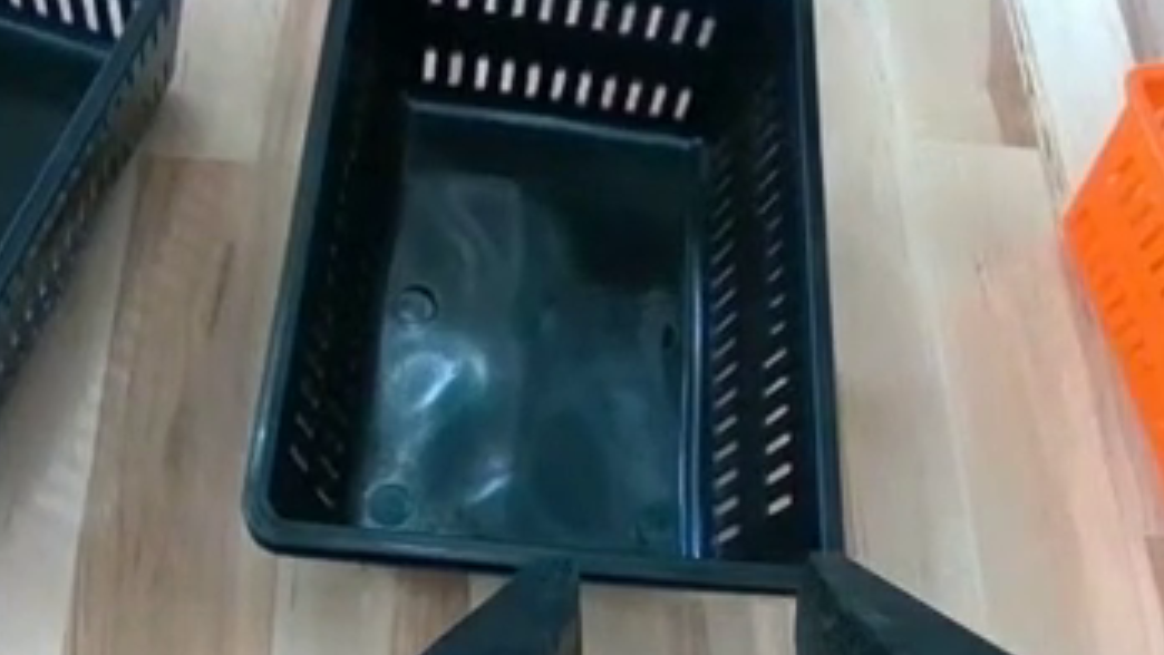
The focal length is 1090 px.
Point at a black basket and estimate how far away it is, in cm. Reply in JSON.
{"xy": [546, 392], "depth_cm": 27.5}
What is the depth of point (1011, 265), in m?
0.32
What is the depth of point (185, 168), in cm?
28.4
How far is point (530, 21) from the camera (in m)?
0.28
